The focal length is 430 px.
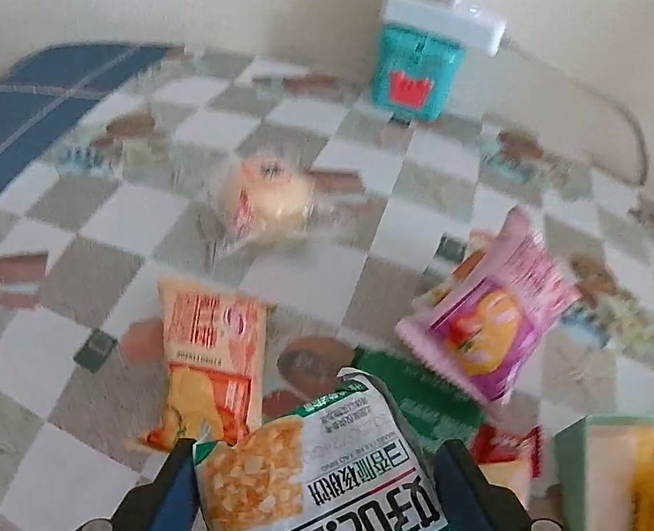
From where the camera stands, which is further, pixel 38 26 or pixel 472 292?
pixel 38 26

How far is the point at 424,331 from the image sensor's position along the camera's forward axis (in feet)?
0.59

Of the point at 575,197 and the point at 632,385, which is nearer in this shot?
the point at 632,385

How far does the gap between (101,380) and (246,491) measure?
0.514 feet

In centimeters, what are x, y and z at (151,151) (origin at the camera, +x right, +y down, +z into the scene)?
(-14.8, -10.2, 33.8)

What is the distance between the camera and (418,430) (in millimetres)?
185

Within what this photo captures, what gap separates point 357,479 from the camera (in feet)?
0.31

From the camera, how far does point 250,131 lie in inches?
14.42

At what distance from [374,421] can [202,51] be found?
20.09 inches

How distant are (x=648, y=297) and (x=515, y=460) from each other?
245 millimetres

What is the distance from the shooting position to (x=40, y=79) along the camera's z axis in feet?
1.45

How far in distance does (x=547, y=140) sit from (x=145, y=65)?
476mm

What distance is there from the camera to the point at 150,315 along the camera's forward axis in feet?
0.78

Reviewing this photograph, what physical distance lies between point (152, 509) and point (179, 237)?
0.746 feet

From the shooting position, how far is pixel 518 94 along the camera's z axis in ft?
1.38

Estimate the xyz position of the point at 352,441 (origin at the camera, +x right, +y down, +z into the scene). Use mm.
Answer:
(6, 43, 99)

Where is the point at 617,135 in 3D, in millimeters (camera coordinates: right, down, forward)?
(335, -167, 401)

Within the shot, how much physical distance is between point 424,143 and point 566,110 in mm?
193

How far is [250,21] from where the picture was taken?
1.491ft

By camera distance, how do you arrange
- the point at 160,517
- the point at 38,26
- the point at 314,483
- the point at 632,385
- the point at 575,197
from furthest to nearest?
1. the point at 38,26
2. the point at 575,197
3. the point at 632,385
4. the point at 314,483
5. the point at 160,517

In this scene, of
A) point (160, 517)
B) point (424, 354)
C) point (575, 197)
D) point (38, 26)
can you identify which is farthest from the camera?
point (38, 26)

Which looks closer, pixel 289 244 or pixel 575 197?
pixel 289 244

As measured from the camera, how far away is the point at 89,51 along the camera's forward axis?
19.41 inches
